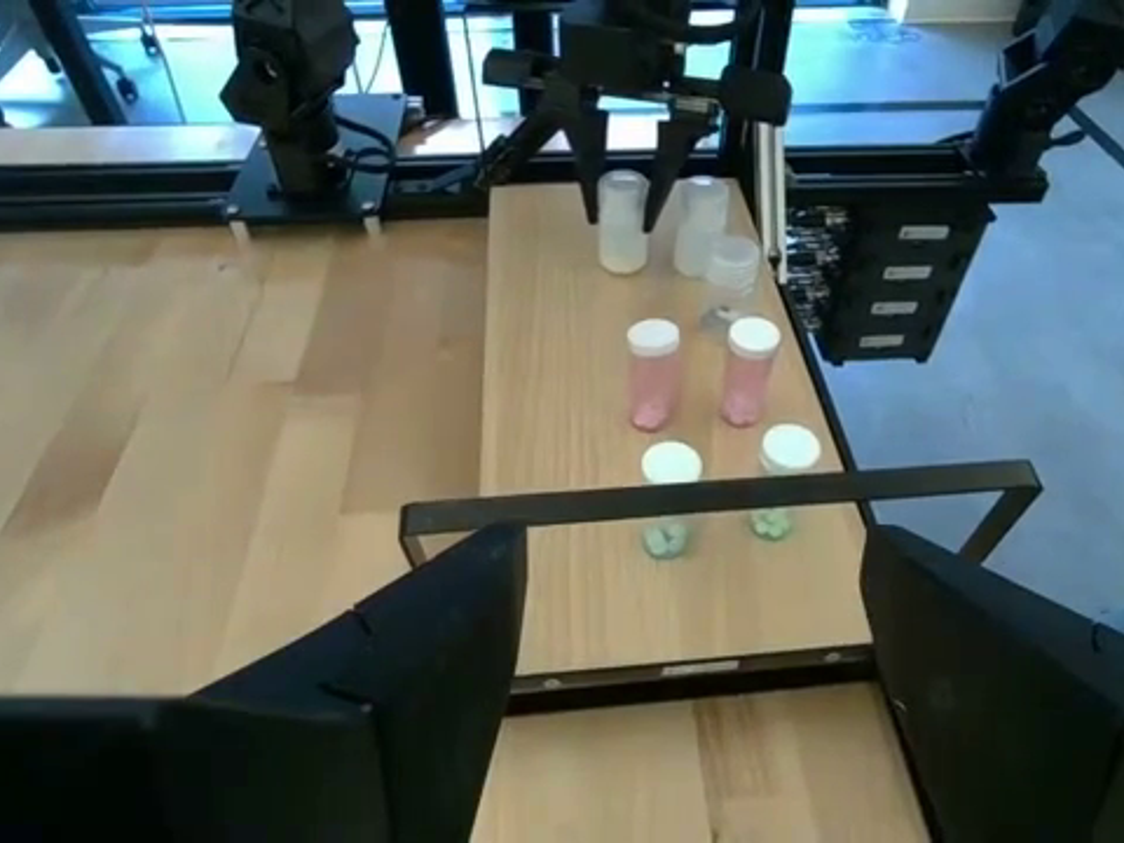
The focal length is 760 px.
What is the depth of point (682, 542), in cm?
38.0
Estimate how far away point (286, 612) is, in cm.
40.3
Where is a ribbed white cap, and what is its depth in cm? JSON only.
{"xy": [673, 460], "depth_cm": 34.0}
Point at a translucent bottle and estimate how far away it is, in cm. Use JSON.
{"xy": [792, 446], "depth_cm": 34.6}
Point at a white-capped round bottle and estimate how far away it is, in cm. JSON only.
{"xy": [619, 186], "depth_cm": 50.2}
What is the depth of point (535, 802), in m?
0.343
